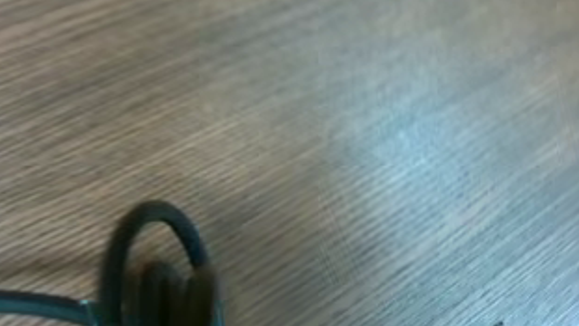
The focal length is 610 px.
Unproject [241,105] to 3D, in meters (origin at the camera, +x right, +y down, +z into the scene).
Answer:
(-0.017, -0.020, 0.212)

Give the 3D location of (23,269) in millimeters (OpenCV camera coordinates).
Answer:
(-76, 31, 178)

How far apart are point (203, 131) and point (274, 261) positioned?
0.165ft

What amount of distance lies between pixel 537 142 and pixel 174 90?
0.16m

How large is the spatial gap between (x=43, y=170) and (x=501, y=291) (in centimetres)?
17.8

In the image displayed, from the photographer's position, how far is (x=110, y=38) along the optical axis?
19.8 cm

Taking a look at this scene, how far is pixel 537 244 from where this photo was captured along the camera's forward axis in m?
0.26

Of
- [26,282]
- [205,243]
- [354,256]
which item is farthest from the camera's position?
[354,256]

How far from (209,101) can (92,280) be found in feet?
0.22

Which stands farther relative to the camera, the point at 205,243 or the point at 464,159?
the point at 464,159

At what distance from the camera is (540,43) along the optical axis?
0.27 meters

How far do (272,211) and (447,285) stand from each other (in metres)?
0.08

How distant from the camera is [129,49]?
0.20m

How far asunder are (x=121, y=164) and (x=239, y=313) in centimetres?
6.1

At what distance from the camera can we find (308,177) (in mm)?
218

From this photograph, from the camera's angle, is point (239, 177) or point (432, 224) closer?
point (239, 177)

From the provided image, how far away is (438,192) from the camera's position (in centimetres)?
23.9

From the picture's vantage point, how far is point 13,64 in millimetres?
185

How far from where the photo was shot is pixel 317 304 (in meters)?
0.21

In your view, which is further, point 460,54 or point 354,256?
point 460,54

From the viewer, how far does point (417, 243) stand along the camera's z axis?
23.1 centimetres

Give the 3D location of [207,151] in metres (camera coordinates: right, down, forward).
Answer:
(-0.027, -0.004, 0.205)

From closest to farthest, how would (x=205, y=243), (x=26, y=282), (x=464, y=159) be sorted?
(x=26, y=282) → (x=205, y=243) → (x=464, y=159)
